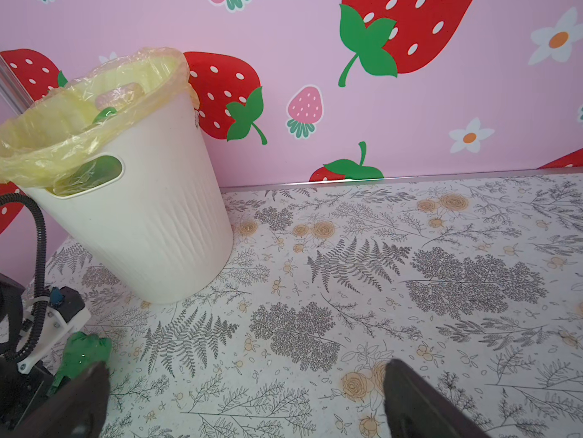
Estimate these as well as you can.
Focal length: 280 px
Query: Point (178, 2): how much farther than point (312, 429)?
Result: 12.2 centimetres.
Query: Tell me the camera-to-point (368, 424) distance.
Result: 32.2 centimetres.
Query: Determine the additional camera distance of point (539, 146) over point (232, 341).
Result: 14.1 centimetres.
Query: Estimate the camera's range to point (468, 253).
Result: 45.0 centimetres.
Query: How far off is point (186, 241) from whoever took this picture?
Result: 39.7 centimetres.
